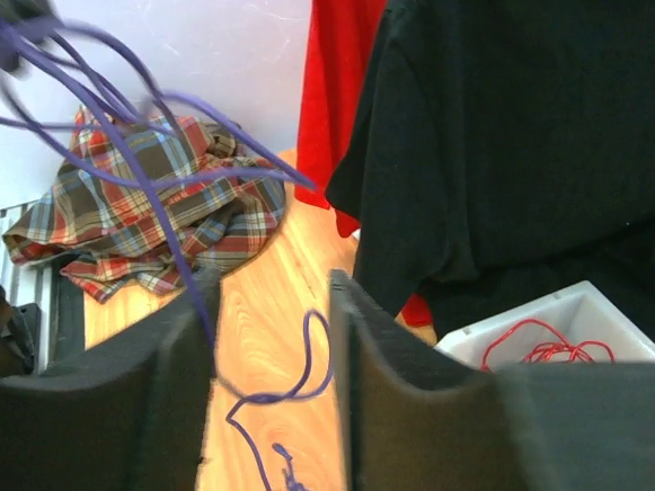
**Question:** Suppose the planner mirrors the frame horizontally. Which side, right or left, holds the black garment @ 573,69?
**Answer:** Left

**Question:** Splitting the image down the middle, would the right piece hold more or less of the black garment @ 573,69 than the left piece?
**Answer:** More

